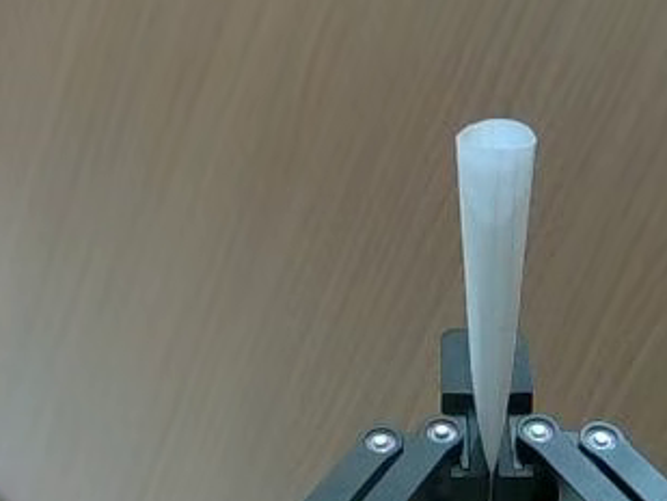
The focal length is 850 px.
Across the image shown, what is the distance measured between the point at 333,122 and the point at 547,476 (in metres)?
0.278

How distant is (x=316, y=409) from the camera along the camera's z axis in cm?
42.5

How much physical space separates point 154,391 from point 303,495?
10.4cm

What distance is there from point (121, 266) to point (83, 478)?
13.1 centimetres

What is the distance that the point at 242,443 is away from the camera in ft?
1.490

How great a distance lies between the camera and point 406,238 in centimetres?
38.4

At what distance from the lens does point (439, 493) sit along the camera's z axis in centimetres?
14.1

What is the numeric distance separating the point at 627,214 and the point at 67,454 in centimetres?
35.9

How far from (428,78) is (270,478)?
21.8 centimetres

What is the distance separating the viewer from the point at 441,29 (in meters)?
0.360

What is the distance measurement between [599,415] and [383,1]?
202 mm

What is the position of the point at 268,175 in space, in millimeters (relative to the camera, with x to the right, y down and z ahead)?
(-31, -37, 421)

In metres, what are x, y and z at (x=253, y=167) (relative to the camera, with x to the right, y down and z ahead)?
(-0.039, -0.042, 0.426)

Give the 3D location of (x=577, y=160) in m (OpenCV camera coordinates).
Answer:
(0.099, -0.036, 0.336)

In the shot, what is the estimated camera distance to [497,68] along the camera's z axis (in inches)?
13.72

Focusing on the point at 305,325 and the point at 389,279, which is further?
the point at 305,325

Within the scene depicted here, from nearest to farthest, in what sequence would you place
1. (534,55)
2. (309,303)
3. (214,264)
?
(534,55) → (309,303) → (214,264)

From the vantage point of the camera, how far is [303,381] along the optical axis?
1.403ft

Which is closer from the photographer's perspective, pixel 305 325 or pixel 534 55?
pixel 534 55

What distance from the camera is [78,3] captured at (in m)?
0.476

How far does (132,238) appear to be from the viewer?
47.7 centimetres

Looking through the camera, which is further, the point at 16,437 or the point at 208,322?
the point at 16,437

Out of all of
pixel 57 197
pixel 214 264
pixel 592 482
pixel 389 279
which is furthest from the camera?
pixel 57 197
